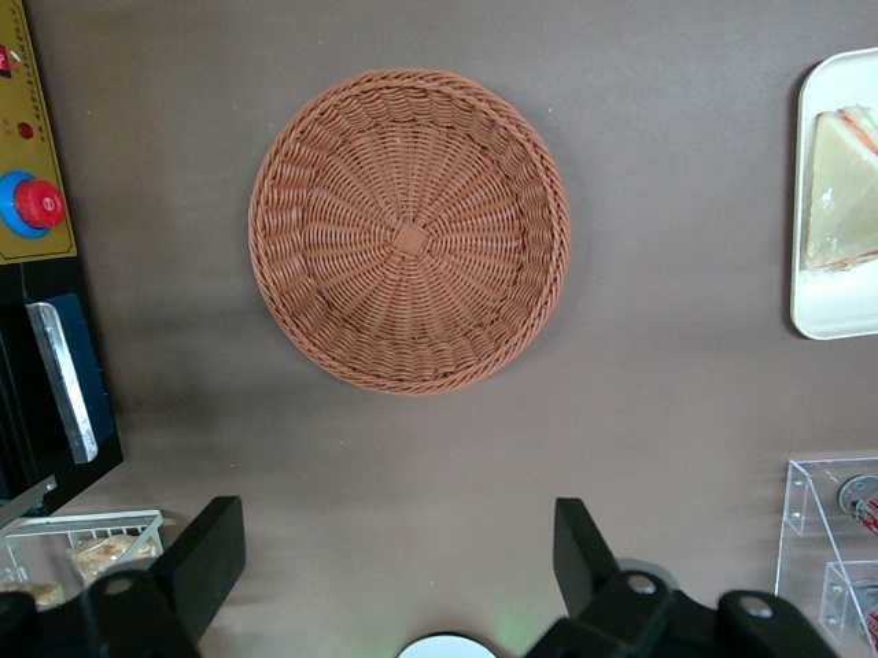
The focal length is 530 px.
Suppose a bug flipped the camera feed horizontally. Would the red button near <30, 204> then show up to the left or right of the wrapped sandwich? right
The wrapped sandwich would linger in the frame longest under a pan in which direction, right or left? right
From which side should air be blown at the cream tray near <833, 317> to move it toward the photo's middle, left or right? right
